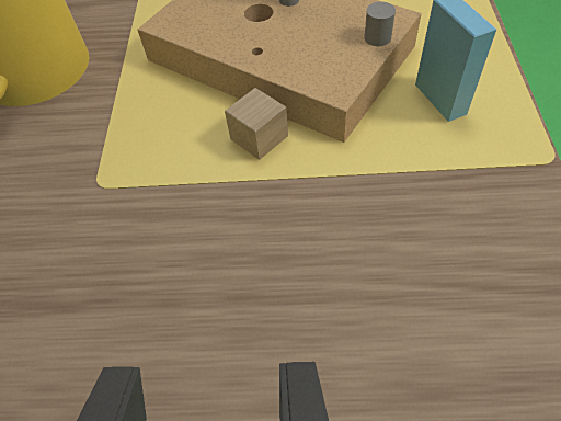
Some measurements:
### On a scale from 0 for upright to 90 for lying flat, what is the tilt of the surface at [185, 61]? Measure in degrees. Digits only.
0

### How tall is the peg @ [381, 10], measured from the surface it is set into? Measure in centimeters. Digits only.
2.2

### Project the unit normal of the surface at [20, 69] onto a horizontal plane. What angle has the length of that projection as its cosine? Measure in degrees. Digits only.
0

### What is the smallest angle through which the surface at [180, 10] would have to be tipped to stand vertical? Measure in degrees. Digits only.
90

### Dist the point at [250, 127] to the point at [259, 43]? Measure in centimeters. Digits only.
8.3

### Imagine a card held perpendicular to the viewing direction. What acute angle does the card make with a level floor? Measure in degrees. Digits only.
34

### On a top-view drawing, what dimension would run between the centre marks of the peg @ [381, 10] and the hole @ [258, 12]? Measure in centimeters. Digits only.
9.5

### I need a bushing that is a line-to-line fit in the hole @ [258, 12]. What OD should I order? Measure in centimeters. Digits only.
2.3

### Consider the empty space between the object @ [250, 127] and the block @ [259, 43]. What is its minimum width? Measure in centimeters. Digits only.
0.9

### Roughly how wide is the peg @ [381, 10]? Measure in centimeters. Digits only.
1.9

